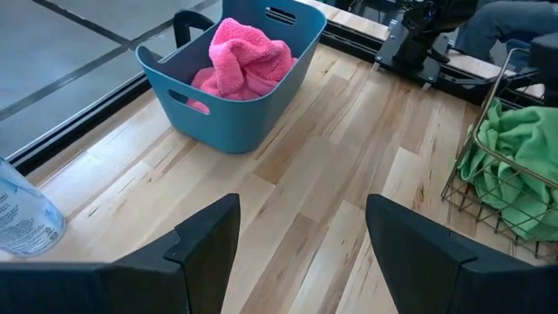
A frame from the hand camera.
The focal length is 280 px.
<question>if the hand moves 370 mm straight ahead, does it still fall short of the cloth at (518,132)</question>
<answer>nope</answer>
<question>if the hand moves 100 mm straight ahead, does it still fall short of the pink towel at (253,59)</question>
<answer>yep</answer>
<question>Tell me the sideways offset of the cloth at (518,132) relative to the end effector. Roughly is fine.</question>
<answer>Roughly 31 cm to the right for the cloth at (518,132).</answer>
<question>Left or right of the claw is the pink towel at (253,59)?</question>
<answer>Confirmed: left.</answer>
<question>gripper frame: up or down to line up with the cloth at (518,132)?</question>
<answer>In the gripper frame, the vertical direction toward the cloth at (518,132) is down.</answer>
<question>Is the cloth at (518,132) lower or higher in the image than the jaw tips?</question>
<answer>In the image, the cloth at (518,132) appears higher than the jaw tips.</answer>
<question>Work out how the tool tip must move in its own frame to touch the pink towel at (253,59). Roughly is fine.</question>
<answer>The hand-frame displacement from the fingertips to the pink towel at (253,59) is 5 cm to the left, 5 cm up and 33 cm forward.</answer>
